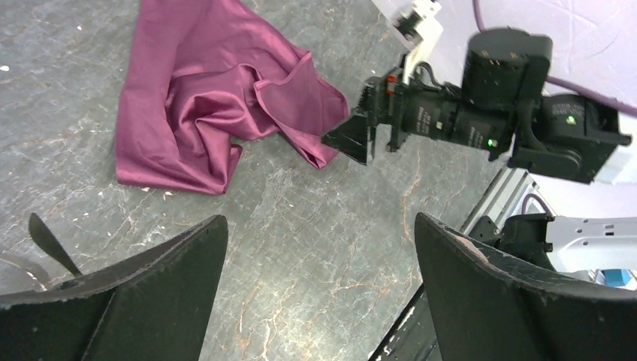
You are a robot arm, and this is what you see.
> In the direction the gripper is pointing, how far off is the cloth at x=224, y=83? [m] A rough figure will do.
approximately 0.27 m
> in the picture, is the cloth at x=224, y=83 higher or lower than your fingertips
higher
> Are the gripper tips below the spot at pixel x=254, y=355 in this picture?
no
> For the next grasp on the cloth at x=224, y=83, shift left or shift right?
left
